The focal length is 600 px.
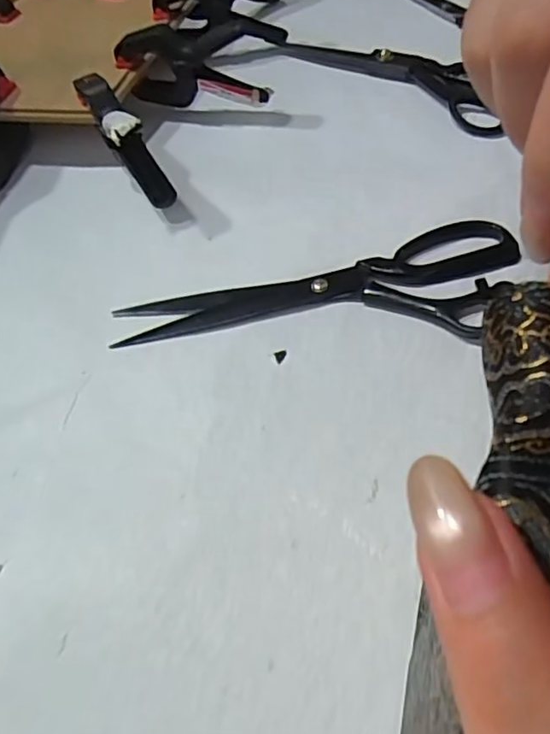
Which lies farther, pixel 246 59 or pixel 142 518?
pixel 246 59

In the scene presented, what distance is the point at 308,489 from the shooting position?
0.991 ft

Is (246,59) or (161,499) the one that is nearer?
(161,499)

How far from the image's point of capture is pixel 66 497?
0.320 meters

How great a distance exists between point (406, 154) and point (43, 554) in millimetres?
337

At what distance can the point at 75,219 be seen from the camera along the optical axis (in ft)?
1.469

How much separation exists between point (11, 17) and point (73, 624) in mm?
521

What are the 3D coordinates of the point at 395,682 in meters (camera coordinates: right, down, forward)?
(0.052, 0.123, 0.250)

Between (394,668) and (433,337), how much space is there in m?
0.165

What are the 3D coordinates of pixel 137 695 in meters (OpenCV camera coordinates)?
(-0.050, 0.127, 0.268)

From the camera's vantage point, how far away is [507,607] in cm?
6.7

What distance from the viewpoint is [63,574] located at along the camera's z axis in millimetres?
299

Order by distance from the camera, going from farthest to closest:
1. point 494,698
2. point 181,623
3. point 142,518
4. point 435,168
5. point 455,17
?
point 455,17 > point 435,168 > point 142,518 > point 181,623 > point 494,698

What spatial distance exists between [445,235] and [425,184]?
6.4 centimetres

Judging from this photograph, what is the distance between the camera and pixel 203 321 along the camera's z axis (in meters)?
0.370

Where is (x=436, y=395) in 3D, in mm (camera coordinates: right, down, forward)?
(90, 13, 317)

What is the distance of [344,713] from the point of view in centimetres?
24.9

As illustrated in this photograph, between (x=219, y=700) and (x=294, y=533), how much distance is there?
69 millimetres

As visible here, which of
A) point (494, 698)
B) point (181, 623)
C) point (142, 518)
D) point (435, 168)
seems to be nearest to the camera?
point (494, 698)

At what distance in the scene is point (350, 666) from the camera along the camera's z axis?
25.7 centimetres

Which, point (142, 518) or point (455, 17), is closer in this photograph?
point (142, 518)

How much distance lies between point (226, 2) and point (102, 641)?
0.471 metres

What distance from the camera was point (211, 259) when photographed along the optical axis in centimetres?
39.9
